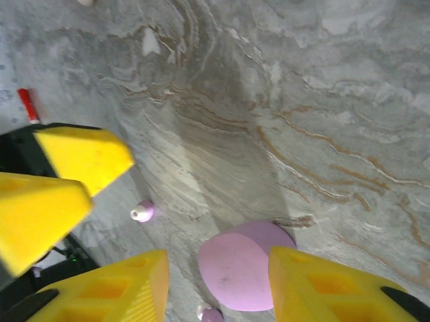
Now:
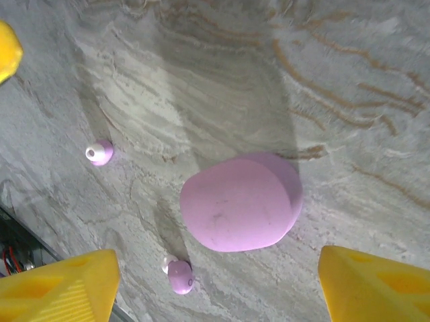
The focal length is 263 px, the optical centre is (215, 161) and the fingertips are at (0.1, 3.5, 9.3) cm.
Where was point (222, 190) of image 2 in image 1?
[225, 258]
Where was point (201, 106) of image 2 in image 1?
[212, 177]
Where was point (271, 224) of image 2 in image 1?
[265, 291]
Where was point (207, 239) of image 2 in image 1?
[221, 297]
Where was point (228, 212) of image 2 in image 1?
[231, 277]
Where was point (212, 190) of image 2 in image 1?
[218, 257]
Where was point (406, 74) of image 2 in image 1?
[367, 158]
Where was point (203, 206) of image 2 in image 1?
[213, 269]
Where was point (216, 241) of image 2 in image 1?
[227, 300]
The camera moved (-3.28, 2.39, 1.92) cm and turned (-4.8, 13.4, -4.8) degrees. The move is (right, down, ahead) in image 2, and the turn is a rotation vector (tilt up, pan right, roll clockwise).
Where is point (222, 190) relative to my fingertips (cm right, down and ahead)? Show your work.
Same point in image 1: (225, 258)
Lens distortion: small
With the camera's turn undone = (225, 258) rotated by (4.8, -13.4, 4.8) degrees = (156, 233)
Disparity in x = 156 - 222 = -66 px
Pixels from centre = 156 - 215 = -59 px
Depth = (focal length * move right - pixels from centre * move ahead) / disparity = (263 * (-3.28) - (-59) * 1.92) / (-66) = (-862.64 - (-113.28)) / (-66) = -749.36 / (-66) = 11.4 cm
Right of the camera = (x - centre x) * depth / focal length = (222 - 215) * 11.4 / 263 = 0.3 cm
Down from the camera = (y - centre y) * depth / focal length = (190 - 161) * 11.4 / 263 = 1.3 cm
Offset = (right, down, depth) - fingertips = (0.3, 1.3, 11.4) - (0.1, 3.5, 9.3) = (0.2, -2.2, 2.1) cm
Between the fingers? no
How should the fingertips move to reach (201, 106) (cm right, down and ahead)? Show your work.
Same point in image 1: (212, 177)
Lens distortion: small
With the camera's turn undone = (212, 177) rotated by (4.8, -13.4, 4.8) degrees = (149, 152)
Disparity in x = 149 - 201 = -52 px
Pixels from centre = 149 - 215 = -66 px
Depth = (focal length * move right - pixels from centre * move ahead) / disparity = (263 * (-3.28) - (-66) * 1.92) / (-52) = (-862.64 - (-126.72)) / (-52) = -735.92 / (-52) = 14.2 cm
Right of the camera = (x - centre x) * depth / focal length = (201 - 215) * 14.2 / 263 = -0.8 cm
Down from the camera = (y - centre y) * depth / focal length = (106 - 161) * 14.2 / 263 = -3.0 cm
Offset = (right, down, depth) - fingertips = (-0.8, -3.0, 14.2) - (0.1, 3.5, 9.3) = (-0.9, -6.5, 4.9) cm
Between the fingers? no
